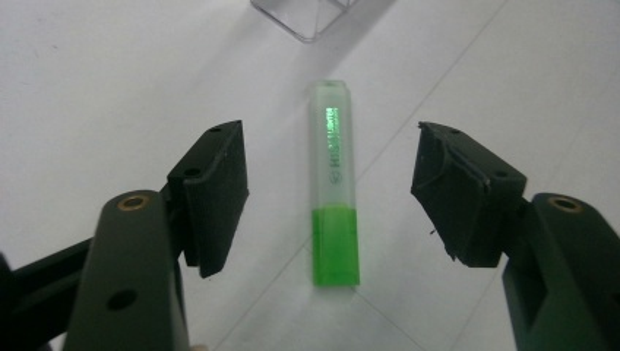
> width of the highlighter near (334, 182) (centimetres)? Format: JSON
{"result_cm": 2.4}
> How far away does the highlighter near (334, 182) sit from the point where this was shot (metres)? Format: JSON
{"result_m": 0.173}
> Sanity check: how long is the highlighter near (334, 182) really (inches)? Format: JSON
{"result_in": 4.6}
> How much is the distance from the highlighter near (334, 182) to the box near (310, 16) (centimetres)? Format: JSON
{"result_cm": 12.7}
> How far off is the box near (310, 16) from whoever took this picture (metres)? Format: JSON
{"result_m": 0.223}
